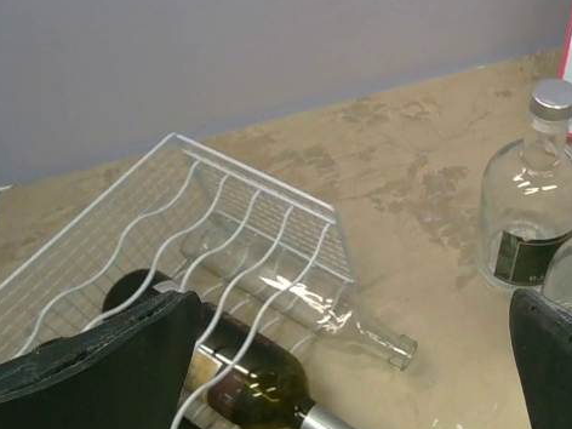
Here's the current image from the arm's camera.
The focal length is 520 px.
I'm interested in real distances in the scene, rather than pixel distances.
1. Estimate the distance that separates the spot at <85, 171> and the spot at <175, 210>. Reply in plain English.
The spot at <85, 171> and the spot at <175, 210> are 23.6 centimeters apart.
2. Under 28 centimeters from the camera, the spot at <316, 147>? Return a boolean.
False
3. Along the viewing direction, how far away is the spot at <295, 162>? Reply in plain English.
The distance from the camera to the spot at <295, 162> is 68.9 centimeters.
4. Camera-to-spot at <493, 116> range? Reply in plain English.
The depth of the spot at <493, 116> is 66.0 centimeters.
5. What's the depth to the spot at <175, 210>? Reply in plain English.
The spot at <175, 210> lies at roughly 60.0 centimeters from the camera.
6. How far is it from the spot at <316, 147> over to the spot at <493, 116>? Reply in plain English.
The actual distance between the spot at <316, 147> and the spot at <493, 116> is close to 24.1 centimeters.
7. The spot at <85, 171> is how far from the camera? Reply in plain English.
The distance from the camera to the spot at <85, 171> is 77.2 centimeters.
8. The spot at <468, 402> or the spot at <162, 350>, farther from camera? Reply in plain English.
Comparing the spot at <162, 350> and the spot at <468, 402>, the more distant object is the spot at <468, 402>.
